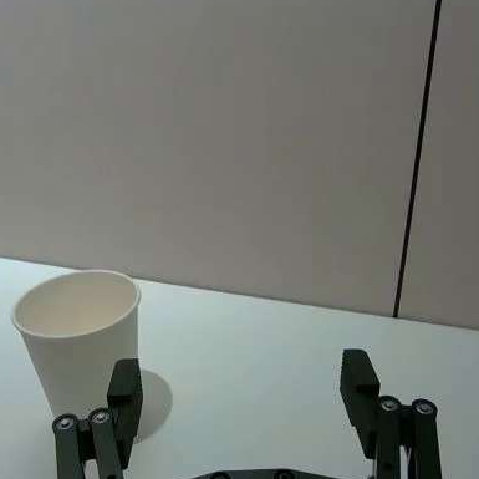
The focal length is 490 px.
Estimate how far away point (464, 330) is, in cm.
49.2
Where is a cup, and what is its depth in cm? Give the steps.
Pixel: (76, 336)
Edge pixels: (32, 361), (137, 315)
Size in the image = √((137 - 32)² + (361 - 315)²) = 115 px
Physical size ≈ 7.7 cm
Distance from the camera = focal length × physical size / size in the image = 490 × 7.7 / 115 = 32.8 cm
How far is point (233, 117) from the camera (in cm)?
47.5
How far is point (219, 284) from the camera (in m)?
0.564
